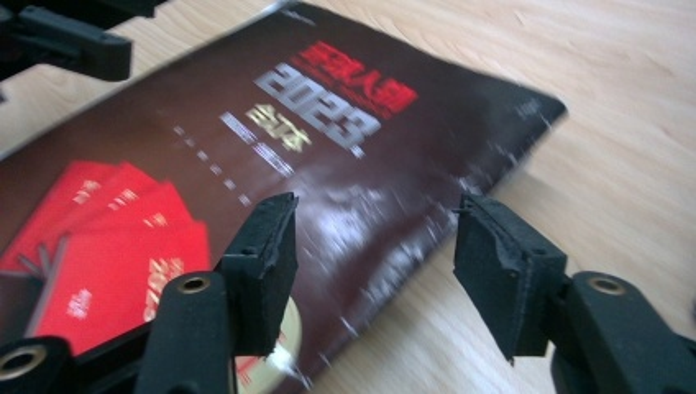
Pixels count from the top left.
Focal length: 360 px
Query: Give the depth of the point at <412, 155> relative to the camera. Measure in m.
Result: 0.160m
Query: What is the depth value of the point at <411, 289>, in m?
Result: 0.163m
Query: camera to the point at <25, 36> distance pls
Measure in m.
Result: 0.150m
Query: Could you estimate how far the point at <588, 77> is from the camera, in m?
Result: 0.225m
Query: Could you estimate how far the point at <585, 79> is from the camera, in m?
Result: 0.224m
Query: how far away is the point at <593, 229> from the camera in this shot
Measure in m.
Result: 0.167m
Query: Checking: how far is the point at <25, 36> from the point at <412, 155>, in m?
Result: 0.173m
